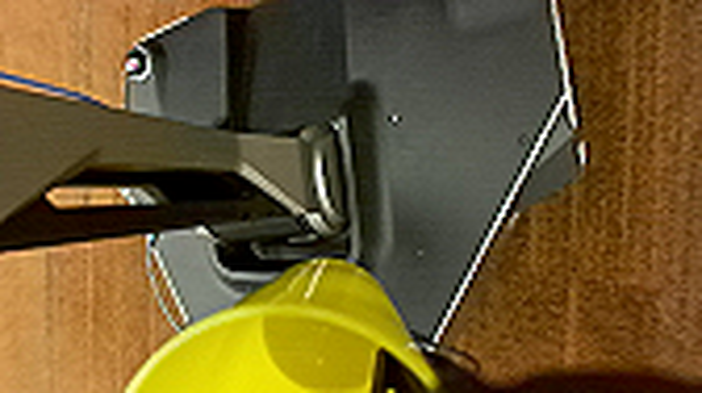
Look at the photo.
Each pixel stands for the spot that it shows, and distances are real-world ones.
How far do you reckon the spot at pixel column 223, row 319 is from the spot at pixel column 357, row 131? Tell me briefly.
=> It comes to 323 mm.
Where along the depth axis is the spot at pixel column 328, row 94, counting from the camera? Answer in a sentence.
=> The camera is 500 mm from the spot at pixel column 328, row 94.
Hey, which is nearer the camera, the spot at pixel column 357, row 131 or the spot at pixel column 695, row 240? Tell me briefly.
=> Looks like the spot at pixel column 357, row 131.
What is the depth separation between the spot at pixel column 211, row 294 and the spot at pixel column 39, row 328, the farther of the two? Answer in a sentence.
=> The spot at pixel column 39, row 328 is farther by 703 mm.
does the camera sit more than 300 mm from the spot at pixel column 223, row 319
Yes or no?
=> no
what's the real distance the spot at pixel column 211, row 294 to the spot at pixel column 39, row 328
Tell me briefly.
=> The distance is about 1122 mm.
